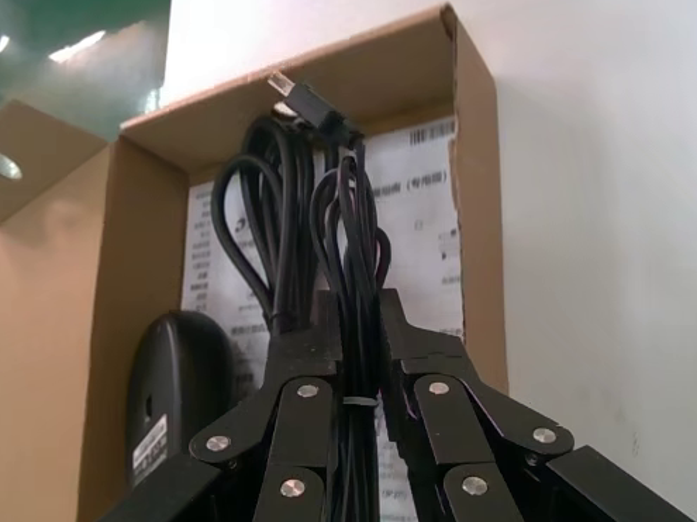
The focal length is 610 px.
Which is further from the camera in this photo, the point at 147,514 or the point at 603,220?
the point at 603,220

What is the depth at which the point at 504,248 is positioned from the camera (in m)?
0.235

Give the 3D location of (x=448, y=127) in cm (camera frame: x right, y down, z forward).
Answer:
(4.1, -5.5, 26.0)

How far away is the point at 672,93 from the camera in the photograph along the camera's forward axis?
0.219 metres

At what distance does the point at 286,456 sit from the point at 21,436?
275 millimetres

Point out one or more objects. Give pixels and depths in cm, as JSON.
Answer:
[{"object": "mouse", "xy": [178, 374], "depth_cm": 24.8}]

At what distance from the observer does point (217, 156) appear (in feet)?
1.033

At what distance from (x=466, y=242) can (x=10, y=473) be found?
274mm

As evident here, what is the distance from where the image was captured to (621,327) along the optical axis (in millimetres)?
207

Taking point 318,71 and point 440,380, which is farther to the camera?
point 318,71

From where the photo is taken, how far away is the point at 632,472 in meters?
0.194

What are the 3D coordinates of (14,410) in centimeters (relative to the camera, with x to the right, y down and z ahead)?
(-18.5, 8.3, 32.5)

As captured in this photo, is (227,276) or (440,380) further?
(227,276)

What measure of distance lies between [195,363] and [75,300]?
3.38 inches

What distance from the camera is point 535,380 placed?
0.710 ft

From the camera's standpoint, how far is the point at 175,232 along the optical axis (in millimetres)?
323

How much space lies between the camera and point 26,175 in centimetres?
34.7

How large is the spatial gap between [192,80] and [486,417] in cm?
30.4
